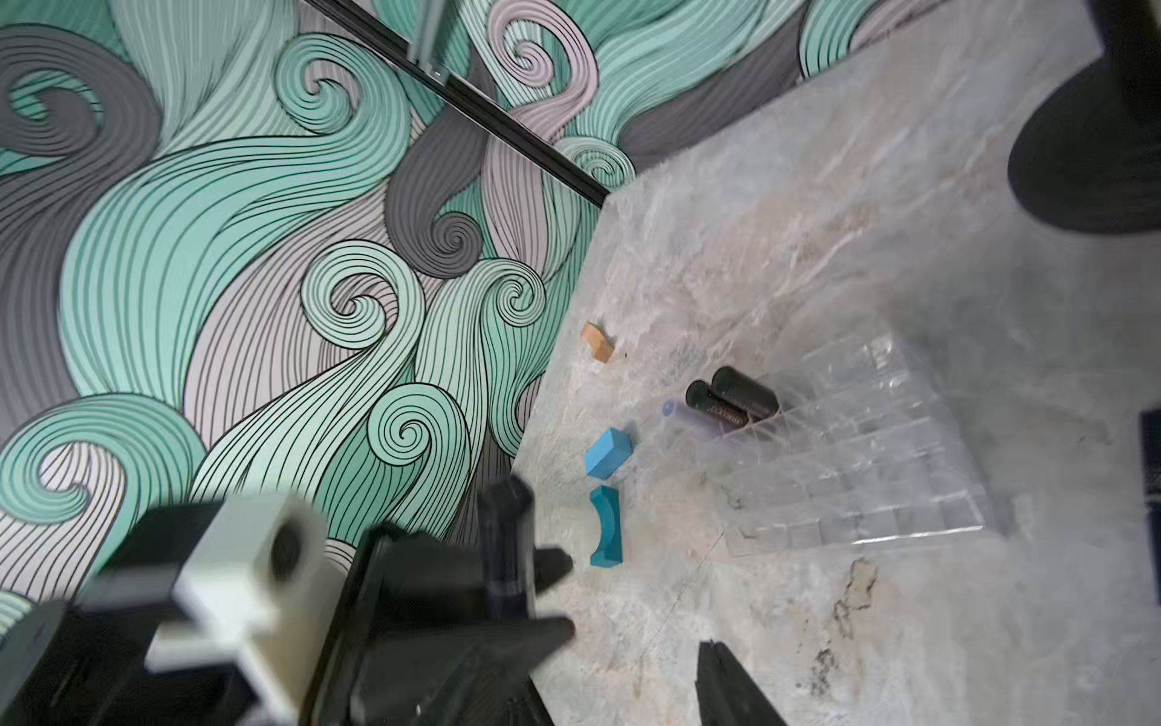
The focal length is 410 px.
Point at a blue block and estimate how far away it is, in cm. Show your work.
Location: (610, 449)
Opposite edges: (588, 474), (626, 434)
Size in pixels = √((626 - 588)² + (474 - 434)²) = 55 px
Real size ≈ 6.3 cm
Distance from the camera = focal length × real size / size in pixels = 410 × 6.3 / 55 = 47.0 cm
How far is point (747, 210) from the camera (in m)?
0.401
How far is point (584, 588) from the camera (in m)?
0.455
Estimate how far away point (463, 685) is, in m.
0.077
